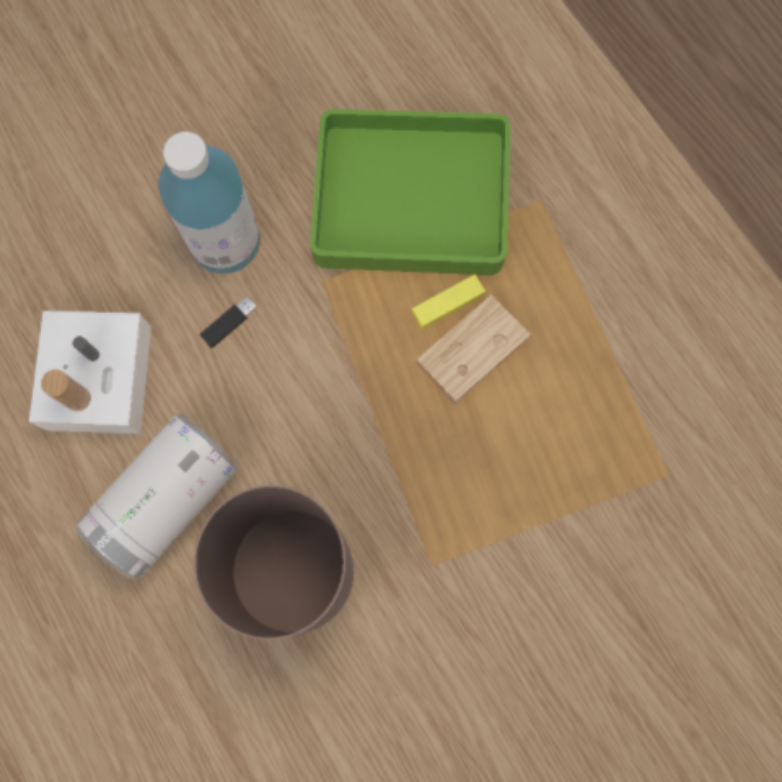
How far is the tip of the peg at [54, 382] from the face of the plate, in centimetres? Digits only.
5.5
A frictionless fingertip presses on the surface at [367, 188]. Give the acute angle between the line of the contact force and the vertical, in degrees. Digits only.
0
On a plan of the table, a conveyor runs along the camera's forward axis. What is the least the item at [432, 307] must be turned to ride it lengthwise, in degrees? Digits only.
62
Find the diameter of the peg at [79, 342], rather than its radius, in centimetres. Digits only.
1.1
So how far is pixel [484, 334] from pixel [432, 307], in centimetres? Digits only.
4.9
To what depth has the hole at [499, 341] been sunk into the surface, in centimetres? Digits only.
0.5
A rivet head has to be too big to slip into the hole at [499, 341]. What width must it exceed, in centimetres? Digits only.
1.2
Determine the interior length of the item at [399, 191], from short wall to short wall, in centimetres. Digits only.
15.5
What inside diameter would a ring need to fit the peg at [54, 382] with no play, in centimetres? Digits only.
2.1
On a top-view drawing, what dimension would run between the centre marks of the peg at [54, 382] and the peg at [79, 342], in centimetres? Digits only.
3.8
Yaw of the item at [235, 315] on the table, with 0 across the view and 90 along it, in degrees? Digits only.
42
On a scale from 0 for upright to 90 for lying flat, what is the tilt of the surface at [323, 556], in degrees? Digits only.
90
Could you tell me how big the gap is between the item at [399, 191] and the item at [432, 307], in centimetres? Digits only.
0.4
